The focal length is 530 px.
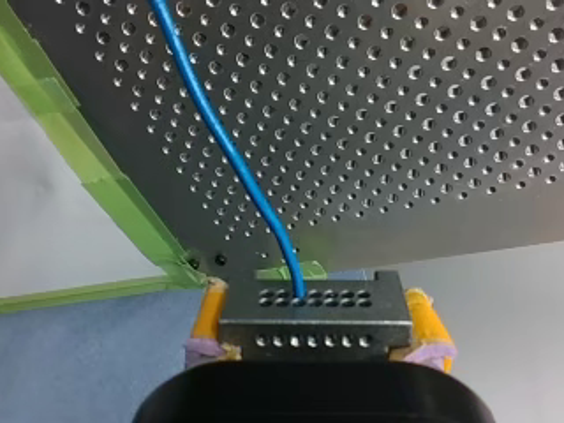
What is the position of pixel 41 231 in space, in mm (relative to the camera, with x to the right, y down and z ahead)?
(-218, 19, 495)

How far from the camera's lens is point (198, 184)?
421mm

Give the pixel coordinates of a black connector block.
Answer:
(312, 319)

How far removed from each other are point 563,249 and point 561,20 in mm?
449

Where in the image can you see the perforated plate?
(478, 106)

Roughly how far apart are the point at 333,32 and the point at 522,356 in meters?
0.55

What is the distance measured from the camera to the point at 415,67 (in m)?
0.33

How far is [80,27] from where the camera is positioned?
1.103 ft

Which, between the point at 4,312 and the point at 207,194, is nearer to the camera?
the point at 207,194

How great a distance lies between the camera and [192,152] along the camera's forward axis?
0.40 m

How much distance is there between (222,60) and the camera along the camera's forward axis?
1.097ft

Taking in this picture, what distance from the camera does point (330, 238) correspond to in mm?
443

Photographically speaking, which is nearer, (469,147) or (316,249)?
(469,147)

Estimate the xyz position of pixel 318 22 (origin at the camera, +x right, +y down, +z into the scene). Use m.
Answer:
(0.021, -0.108, 0.305)

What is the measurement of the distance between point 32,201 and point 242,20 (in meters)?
0.26

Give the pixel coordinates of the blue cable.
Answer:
(224, 140)

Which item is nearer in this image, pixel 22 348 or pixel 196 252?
pixel 196 252

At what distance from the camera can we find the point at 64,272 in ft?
1.76

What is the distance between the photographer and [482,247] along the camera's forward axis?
422mm

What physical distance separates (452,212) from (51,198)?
1.078ft
